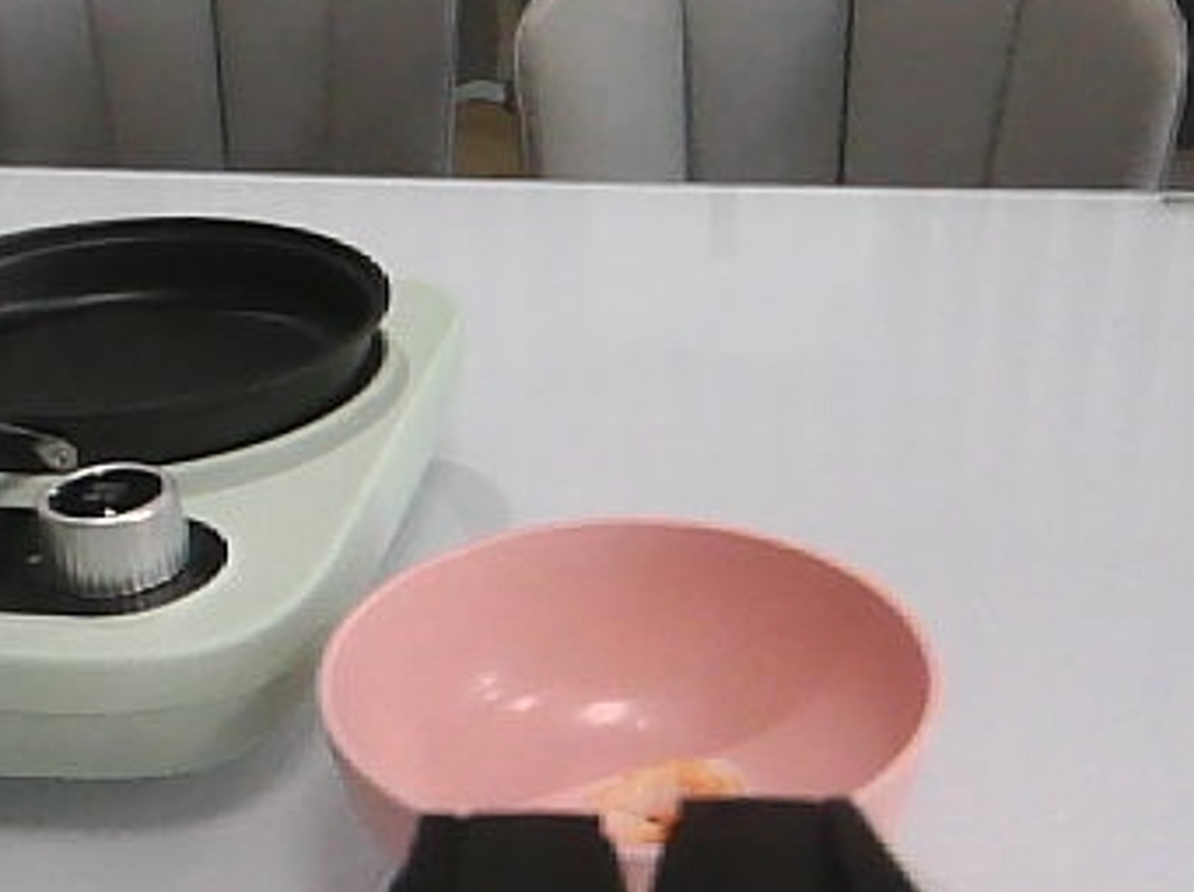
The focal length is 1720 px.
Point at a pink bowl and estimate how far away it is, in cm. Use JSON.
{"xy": [526, 666], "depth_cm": 41.7}
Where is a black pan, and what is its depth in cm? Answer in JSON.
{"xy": [162, 334], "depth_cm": 56.1}
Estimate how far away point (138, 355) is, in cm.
54.1
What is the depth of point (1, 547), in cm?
41.6
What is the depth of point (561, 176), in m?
1.269
